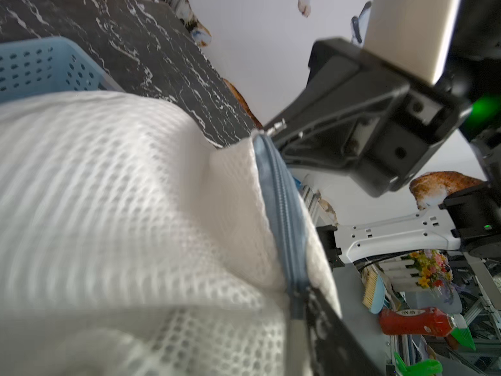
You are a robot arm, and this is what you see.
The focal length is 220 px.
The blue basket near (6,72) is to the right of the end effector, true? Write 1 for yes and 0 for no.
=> 0
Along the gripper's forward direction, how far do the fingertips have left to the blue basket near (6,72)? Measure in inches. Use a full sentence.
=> Projected onto the approach axis, the distance from the fingertips to the blue basket near (6,72) comes to 9.4 inches.
